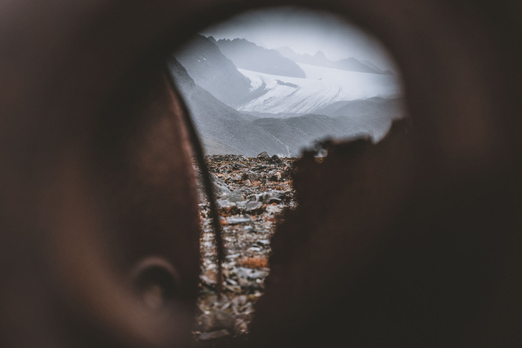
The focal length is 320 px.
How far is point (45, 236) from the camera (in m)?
1.732
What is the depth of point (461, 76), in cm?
179.3
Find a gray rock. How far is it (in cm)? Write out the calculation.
Position in the image: (214, 335)
Edge pixels: (199, 337), (229, 332)
Apparent size = √((229 - 199)² + (337 - 332)²) = 30 px
True size ≈ 20.0 cm
Distance from the camera = focal length · true size / apparent size = 320 · 20.0 / 30 = 213.3 cm
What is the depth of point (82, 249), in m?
1.835
